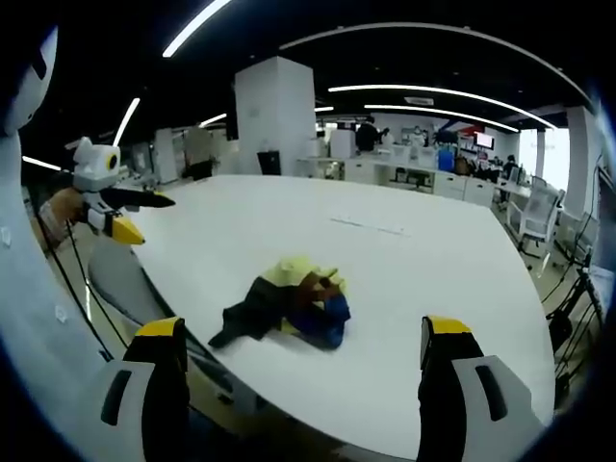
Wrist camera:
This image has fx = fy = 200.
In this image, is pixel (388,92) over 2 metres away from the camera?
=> yes
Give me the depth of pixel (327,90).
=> It's 4.56 metres away.
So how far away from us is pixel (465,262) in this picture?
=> That's 0.42 metres.
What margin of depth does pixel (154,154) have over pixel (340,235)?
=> It's 4.64 metres farther away.
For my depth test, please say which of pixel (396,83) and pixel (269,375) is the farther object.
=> Pixel (396,83) is further away.
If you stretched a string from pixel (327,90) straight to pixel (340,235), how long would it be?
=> My estimate is 5.54 metres.
